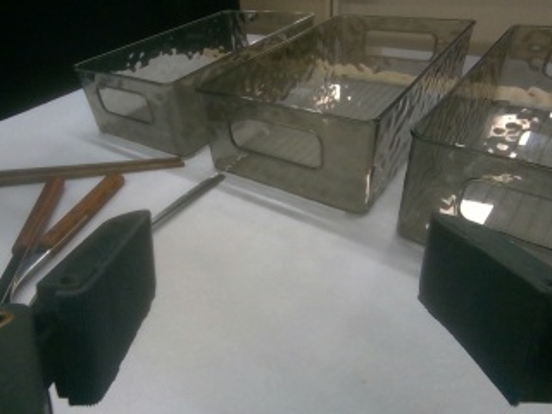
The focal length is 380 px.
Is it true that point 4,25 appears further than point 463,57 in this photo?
Yes

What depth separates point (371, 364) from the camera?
0.193 m

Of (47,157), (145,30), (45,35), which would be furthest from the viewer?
(145,30)

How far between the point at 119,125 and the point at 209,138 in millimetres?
136

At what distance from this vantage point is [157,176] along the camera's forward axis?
345 millimetres

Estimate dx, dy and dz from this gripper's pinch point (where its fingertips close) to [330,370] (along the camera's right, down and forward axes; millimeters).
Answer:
(25, 76, 79)

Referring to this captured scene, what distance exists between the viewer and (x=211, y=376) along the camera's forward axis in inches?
7.53

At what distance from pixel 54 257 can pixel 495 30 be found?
1.998 ft

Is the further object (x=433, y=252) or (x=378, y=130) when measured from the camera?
(x=378, y=130)

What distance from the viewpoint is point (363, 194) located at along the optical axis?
270mm

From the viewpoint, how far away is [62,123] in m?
0.459

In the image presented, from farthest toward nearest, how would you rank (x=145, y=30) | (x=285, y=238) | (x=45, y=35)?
(x=145, y=30)
(x=45, y=35)
(x=285, y=238)

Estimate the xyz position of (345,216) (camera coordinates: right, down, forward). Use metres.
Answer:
(0.052, 0.007, 0.284)

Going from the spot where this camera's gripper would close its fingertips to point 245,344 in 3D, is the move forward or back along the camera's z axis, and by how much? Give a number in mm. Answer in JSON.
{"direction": "forward", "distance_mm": 92}

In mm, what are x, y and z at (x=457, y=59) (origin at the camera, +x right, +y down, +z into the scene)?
(177, -144, 377)

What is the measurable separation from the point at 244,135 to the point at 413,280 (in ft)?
0.563

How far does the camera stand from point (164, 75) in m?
0.493

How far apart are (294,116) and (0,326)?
0.225 m

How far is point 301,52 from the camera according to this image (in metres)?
0.428

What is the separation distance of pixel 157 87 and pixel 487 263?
314 mm

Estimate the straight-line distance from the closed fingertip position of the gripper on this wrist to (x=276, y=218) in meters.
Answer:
0.174

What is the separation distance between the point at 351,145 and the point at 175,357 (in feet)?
0.551

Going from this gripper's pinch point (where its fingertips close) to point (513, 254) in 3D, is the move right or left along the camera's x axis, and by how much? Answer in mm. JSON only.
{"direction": "right", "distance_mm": 41}

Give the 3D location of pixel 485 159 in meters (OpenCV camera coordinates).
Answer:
(0.105, -0.024, 0.195)

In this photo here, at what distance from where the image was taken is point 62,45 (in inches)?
23.39

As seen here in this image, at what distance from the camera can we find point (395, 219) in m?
0.277

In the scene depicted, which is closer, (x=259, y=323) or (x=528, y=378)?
(x=528, y=378)
